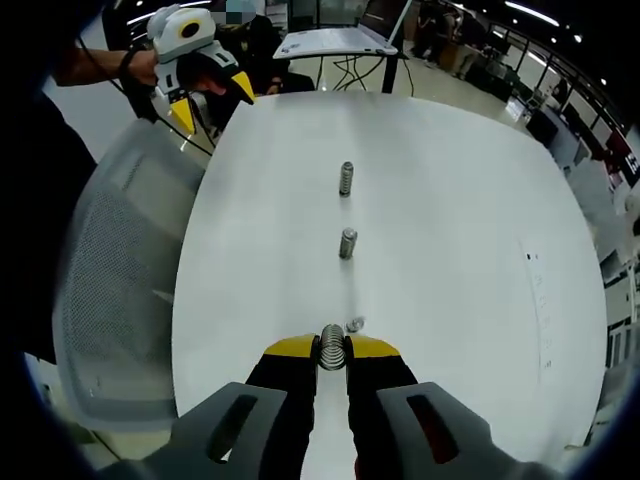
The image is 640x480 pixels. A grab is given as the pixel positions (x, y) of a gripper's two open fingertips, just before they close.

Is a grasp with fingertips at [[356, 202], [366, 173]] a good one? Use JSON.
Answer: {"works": false, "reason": "slips"}

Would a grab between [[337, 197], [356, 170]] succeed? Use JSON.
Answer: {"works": true}

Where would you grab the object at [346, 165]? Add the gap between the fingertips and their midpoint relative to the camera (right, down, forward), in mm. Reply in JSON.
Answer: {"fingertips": [[330, 173], [362, 192]], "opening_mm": 52, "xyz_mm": [24, -81, 268]}

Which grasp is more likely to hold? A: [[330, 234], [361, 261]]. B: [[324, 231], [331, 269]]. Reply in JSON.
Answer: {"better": "A", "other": "slips"}

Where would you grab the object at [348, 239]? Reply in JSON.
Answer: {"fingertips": [[329, 253], [362, 238]]}

